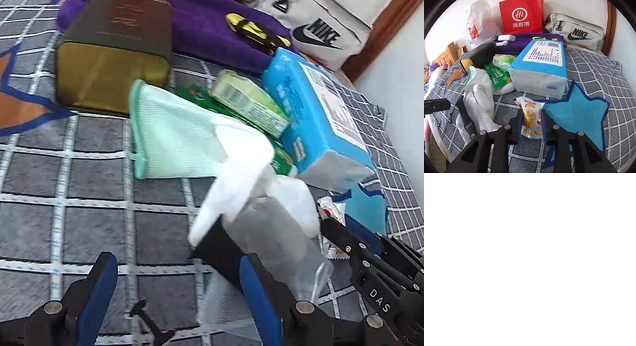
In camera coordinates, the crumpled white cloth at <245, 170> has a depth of sixteen centimetres.
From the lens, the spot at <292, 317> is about seven centimetres away.
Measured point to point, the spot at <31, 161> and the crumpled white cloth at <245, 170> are fourteen centimetres apart.
